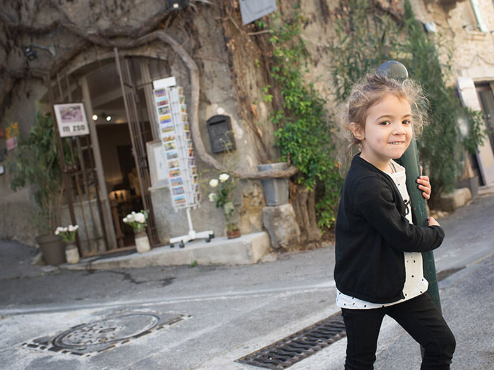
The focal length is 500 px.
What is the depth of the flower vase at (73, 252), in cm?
789.1
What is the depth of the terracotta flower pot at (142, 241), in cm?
750.8
